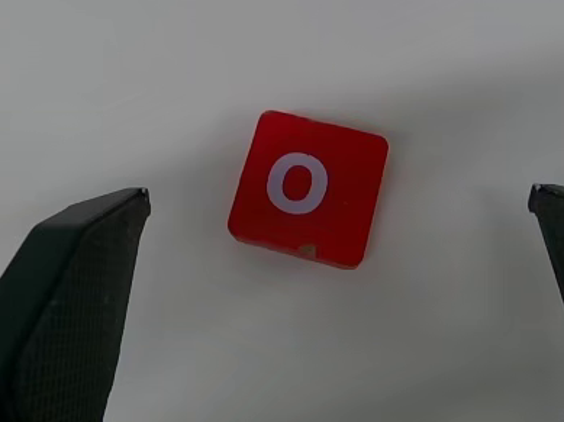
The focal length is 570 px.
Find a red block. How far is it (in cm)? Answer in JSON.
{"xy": [306, 197], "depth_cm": 12.2}
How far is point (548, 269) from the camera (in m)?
0.125
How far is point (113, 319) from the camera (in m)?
0.085
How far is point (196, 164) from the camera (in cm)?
14.1
